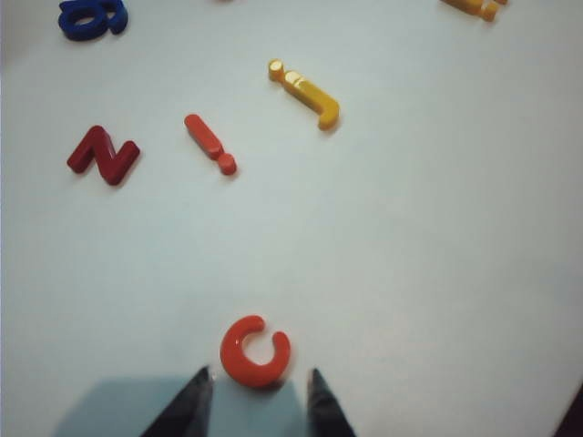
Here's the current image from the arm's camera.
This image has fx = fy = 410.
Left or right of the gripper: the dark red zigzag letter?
left
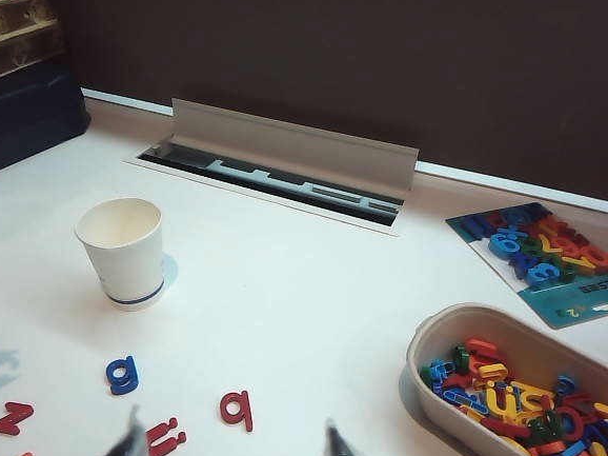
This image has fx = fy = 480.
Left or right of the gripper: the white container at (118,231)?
left
